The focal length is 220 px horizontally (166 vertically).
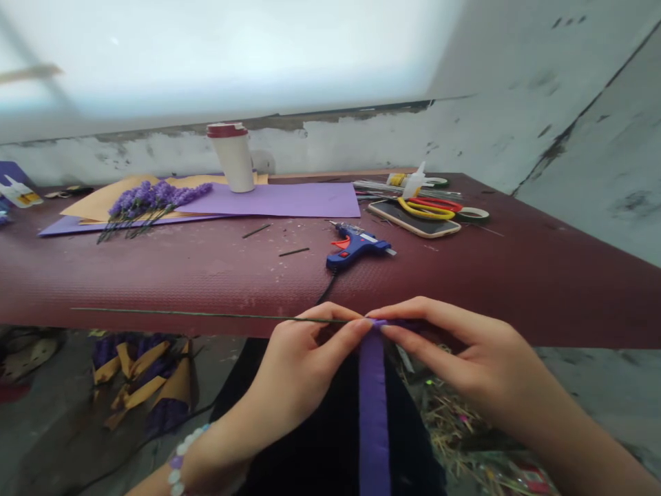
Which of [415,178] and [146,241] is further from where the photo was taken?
[415,178]

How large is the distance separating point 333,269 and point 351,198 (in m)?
0.29

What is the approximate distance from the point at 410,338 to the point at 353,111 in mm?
755

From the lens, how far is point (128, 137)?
555 millimetres

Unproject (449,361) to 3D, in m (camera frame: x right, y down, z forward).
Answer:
(0.073, 0.096, 0.159)

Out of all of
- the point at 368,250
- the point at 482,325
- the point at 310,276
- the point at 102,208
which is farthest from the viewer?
the point at 102,208

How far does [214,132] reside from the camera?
16.86 inches

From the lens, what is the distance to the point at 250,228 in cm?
40.2

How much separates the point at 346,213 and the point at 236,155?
31.0cm

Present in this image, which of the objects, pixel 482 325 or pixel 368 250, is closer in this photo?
pixel 482 325

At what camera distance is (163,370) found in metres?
0.75

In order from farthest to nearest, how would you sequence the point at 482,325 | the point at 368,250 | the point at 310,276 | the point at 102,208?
the point at 102,208 > the point at 368,250 > the point at 310,276 > the point at 482,325

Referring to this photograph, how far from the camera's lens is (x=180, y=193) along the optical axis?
1.611ft

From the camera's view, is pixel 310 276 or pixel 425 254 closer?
pixel 310 276

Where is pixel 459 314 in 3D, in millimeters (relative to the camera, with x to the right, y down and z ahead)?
(84, 59, 169)

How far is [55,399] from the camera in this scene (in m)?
0.71

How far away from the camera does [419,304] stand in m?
0.18

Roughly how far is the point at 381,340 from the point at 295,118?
74.5 centimetres

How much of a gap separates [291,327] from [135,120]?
0.86 metres

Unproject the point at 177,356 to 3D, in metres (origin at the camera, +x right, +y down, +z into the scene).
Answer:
(-0.686, 0.651, 0.871)

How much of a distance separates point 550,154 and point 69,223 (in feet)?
4.58

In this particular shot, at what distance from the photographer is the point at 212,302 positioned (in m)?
0.25

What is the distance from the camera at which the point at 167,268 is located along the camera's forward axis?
0.960 ft
